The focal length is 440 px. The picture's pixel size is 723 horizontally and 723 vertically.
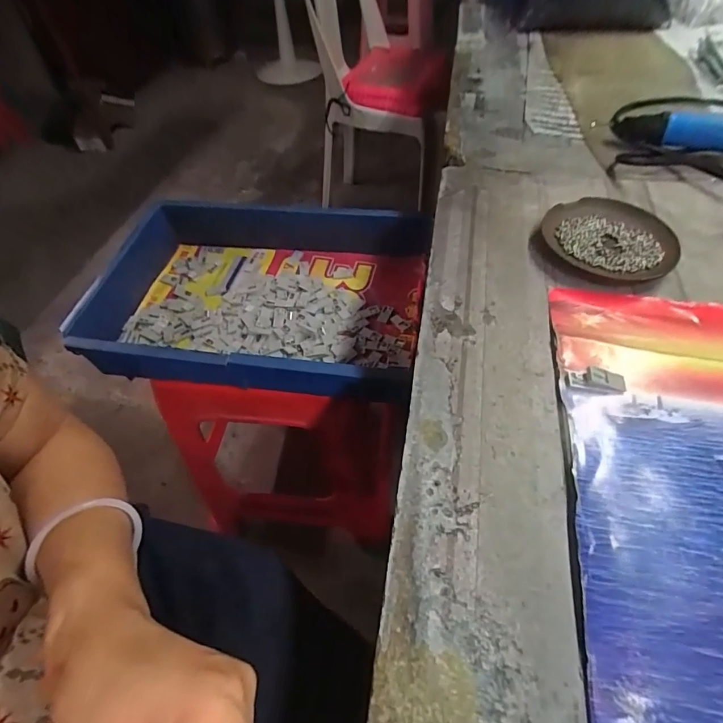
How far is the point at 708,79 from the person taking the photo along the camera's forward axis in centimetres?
62.9

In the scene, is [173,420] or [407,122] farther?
[407,122]

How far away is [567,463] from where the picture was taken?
27.7 centimetres

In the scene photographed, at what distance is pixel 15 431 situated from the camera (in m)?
0.290

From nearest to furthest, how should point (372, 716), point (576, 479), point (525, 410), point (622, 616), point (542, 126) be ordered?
point (372, 716) < point (622, 616) < point (576, 479) < point (525, 410) < point (542, 126)

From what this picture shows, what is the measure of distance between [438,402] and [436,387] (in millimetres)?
12

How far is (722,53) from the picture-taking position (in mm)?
620

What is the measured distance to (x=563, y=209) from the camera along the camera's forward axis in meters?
0.425

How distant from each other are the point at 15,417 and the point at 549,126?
25.36 inches

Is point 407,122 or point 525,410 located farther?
point 407,122

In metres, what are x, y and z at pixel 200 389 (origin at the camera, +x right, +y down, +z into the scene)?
(-0.202, 0.035, 0.545)

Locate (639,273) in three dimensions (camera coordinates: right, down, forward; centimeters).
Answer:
(24.0, -7.6, 37.7)

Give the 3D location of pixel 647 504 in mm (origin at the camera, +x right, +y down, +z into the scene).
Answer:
(172, 86, 263)

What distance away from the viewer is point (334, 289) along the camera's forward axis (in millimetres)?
624

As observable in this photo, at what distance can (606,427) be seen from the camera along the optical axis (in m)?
0.293

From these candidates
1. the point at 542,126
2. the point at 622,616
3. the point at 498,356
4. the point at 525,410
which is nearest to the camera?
the point at 622,616

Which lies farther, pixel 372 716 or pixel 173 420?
pixel 173 420

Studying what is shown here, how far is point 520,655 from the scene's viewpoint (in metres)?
0.219

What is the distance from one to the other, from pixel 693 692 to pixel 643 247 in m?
0.336

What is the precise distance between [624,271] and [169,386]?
1.683 feet

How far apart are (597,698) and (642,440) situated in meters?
0.154

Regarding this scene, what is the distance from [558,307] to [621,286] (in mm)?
63

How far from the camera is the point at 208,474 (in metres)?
0.708
